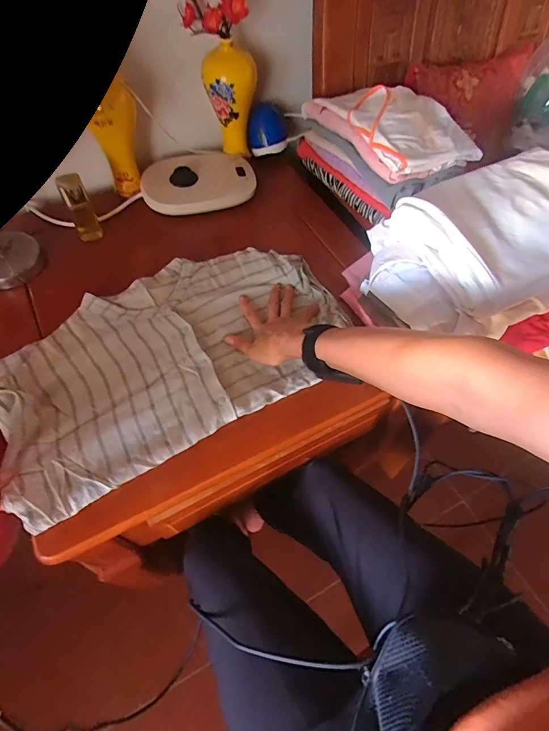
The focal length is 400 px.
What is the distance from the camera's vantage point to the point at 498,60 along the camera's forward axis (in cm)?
81.1

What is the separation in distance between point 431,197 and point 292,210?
0.353 metres

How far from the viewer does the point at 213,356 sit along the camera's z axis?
585 mm

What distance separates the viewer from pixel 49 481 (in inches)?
19.11

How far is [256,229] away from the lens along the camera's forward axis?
2.612ft

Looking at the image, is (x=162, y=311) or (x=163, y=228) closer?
(x=162, y=311)

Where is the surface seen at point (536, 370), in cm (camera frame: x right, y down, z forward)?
(18.1, 0.4, 27.4)

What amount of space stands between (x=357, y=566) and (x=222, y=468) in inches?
8.99

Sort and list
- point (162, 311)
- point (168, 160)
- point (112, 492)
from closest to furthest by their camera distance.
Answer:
point (112, 492)
point (162, 311)
point (168, 160)

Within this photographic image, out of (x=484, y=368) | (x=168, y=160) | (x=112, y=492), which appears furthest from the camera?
(x=168, y=160)

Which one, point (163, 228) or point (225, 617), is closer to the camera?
point (225, 617)

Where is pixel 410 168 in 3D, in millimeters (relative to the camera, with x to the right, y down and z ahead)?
(203, -294, 592)

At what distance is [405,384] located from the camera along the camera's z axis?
0.368 metres

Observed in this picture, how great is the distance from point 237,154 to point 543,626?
0.924 metres

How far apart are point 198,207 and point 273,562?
0.881 metres

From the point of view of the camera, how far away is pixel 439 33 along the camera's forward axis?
80.0 cm

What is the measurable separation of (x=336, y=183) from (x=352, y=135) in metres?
0.096

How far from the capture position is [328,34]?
0.705 meters

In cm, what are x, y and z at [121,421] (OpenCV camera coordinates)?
(-20.7, 7.6, 53.6)

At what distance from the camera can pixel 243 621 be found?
0.473 m

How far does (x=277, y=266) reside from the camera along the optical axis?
0.685 metres

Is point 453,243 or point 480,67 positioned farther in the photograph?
point 480,67

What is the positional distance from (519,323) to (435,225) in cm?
16.2
